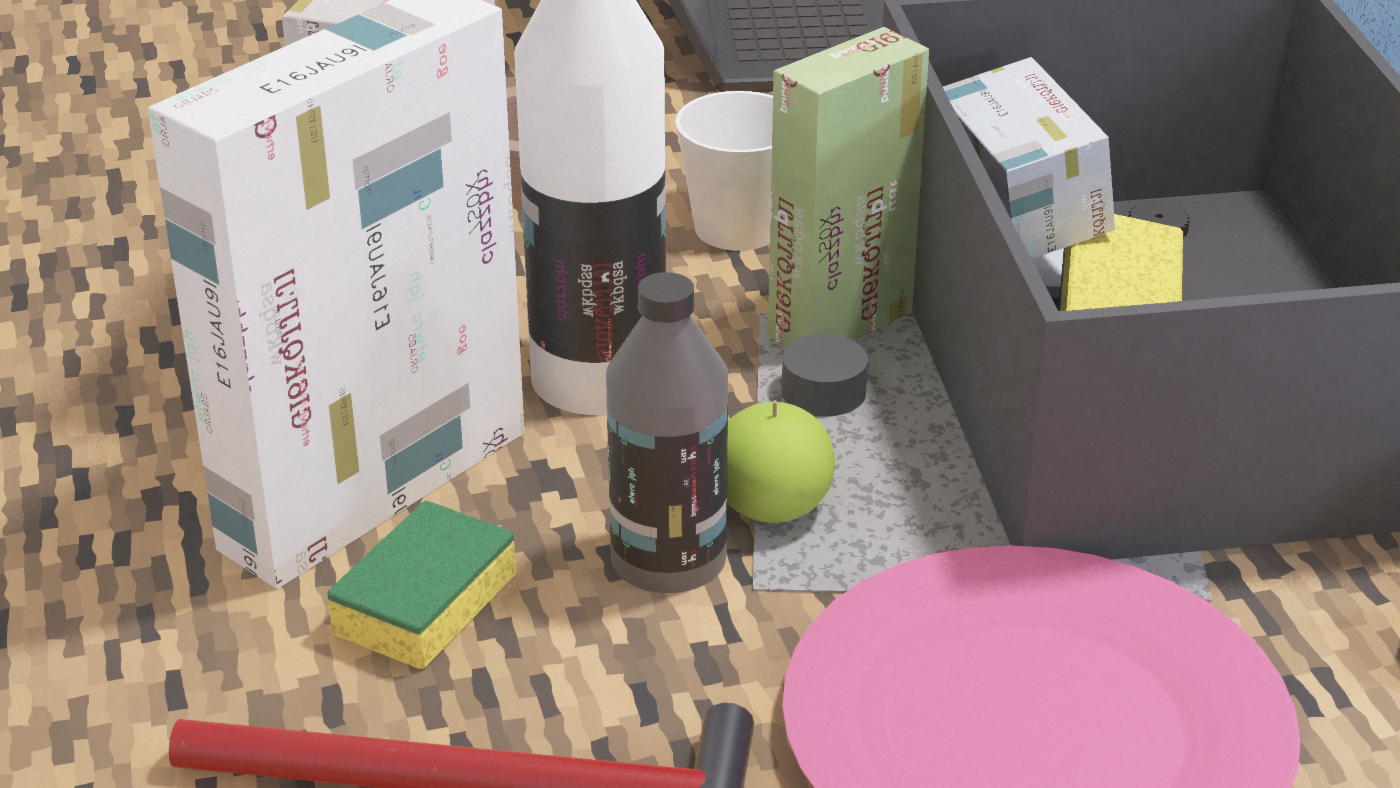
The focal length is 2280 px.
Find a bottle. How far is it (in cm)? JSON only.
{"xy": [667, 445], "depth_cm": 123.7}
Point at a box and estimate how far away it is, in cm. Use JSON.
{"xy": [1038, 154], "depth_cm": 144.6}
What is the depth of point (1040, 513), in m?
1.291
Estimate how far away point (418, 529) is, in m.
1.294
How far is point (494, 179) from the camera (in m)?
1.307
